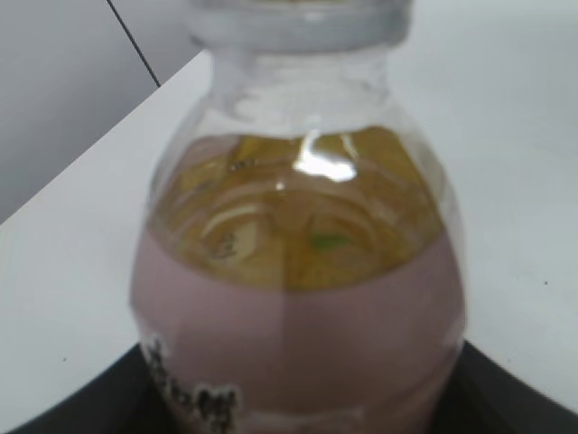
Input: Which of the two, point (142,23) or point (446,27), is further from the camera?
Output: Point (142,23)
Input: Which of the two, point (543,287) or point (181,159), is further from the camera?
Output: Point (181,159)
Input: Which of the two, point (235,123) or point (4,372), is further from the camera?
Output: Point (235,123)
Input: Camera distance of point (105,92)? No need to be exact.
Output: 541 millimetres
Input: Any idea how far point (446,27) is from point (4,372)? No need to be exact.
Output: 464 millimetres
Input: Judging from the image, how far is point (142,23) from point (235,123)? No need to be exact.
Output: 234 millimetres
